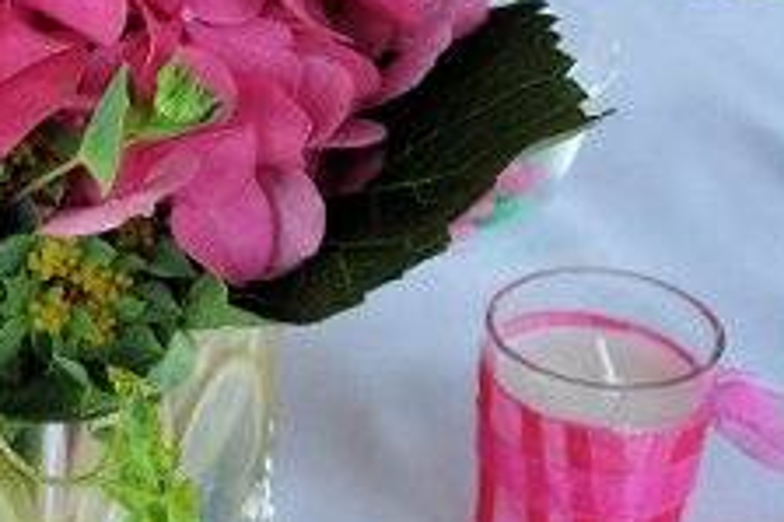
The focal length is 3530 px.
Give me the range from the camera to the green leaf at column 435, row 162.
Approximately 0.664 meters.
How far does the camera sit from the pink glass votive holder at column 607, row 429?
Approximately 0.756 meters.
